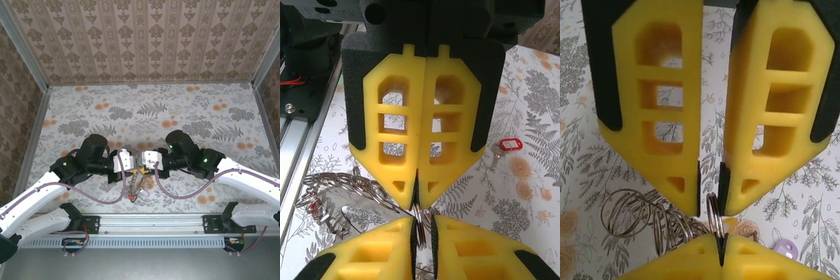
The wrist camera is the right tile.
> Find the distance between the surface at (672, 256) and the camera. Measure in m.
0.08 m
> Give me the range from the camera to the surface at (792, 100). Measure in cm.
8 cm
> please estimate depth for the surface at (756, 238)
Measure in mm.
281 mm
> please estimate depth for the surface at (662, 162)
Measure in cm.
8 cm
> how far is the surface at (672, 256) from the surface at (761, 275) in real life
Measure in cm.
2 cm
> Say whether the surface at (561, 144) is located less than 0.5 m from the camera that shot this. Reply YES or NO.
YES
